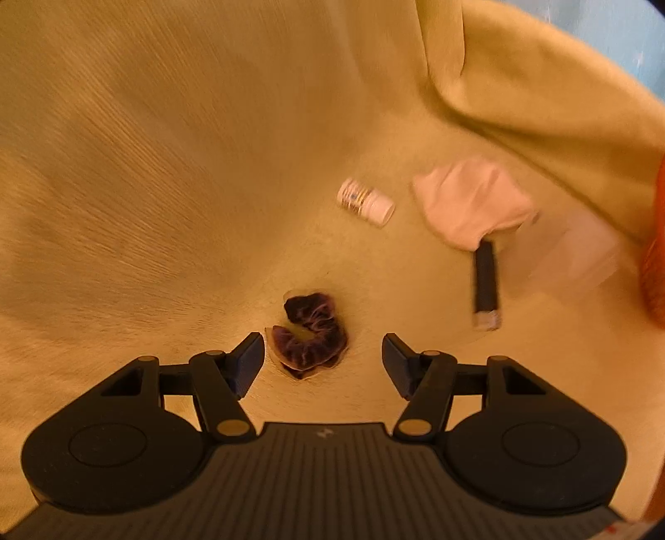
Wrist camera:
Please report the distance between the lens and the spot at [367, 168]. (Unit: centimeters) Measured from the camera, the spot at [367, 168] is 31 cm away.
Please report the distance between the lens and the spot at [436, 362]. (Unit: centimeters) Measured from the camera, the spot at [436, 362] is 9 cm away.
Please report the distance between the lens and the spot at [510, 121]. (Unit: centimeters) Measured from the camera, the spot at [510, 121] is 28 cm away.
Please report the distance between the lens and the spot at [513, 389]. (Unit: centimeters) Measured from the camera, the spot at [513, 389] is 8 cm away.
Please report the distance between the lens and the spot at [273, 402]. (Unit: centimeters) Measured from the camera, the spot at [273, 402] is 23 cm away.
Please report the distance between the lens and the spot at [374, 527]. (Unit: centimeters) Measured from the camera, the spot at [374, 527] is 4 cm away.
